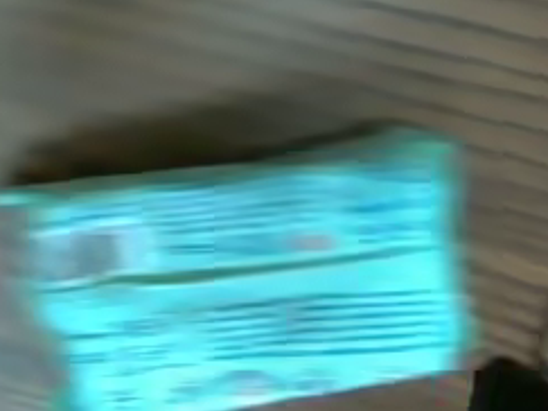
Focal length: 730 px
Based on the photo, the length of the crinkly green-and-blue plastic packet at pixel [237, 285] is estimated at 0.11 metres.
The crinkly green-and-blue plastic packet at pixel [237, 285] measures 0.07 metres across.
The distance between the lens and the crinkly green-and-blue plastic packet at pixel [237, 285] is 0.19 metres.
